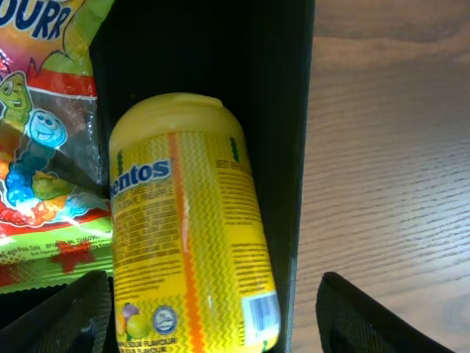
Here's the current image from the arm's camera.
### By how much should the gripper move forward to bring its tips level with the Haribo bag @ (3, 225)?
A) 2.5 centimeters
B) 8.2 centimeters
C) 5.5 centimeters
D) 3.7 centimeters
D

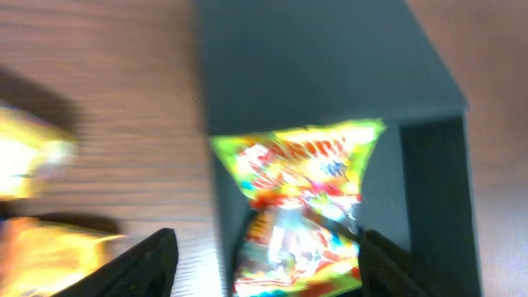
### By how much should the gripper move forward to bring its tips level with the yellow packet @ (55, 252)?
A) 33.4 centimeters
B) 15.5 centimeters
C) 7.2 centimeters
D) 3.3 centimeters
C

